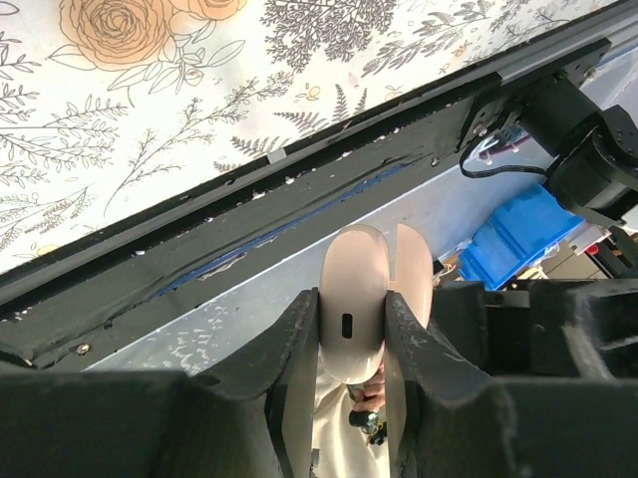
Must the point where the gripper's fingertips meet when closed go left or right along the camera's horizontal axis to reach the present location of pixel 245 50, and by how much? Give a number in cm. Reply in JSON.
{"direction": "left", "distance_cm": 4.6}

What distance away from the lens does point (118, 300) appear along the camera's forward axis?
32.2cm

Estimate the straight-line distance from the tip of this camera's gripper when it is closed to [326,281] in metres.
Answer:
0.015

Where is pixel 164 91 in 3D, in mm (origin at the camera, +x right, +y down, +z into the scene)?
(-71, -68, 205)

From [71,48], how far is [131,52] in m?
0.021

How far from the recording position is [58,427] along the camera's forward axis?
0.033 m

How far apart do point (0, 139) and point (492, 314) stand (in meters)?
0.245

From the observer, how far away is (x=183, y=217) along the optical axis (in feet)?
0.995

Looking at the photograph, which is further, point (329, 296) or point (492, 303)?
point (492, 303)

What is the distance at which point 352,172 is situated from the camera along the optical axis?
36.6cm

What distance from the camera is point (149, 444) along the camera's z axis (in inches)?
1.34

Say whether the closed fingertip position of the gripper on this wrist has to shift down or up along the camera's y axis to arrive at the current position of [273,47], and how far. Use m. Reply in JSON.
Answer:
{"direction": "up", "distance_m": 0.117}

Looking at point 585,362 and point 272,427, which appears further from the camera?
point 585,362

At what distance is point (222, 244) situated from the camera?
34.4 cm

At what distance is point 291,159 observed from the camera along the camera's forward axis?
0.321 metres

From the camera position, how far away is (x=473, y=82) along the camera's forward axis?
357 millimetres

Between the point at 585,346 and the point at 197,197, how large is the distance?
0.234 metres

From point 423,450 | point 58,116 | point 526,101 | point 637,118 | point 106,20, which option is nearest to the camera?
point 423,450

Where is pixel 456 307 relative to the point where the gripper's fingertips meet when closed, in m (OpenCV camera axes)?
(0.055, 0.012, 0.051)

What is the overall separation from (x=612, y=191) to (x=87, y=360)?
477mm

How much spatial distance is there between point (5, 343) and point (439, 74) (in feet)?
1.151

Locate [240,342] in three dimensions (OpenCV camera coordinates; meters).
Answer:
(-0.100, 0.134, 0.565)

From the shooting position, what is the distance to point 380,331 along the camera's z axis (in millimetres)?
137

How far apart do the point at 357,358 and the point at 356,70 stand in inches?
7.59

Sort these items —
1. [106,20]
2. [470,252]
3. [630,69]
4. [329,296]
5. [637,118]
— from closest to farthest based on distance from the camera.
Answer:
[329,296] → [106,20] → [630,69] → [637,118] → [470,252]

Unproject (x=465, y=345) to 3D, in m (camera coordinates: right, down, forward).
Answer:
(0.071, 0.052, 0.203)

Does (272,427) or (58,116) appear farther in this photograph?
(58,116)
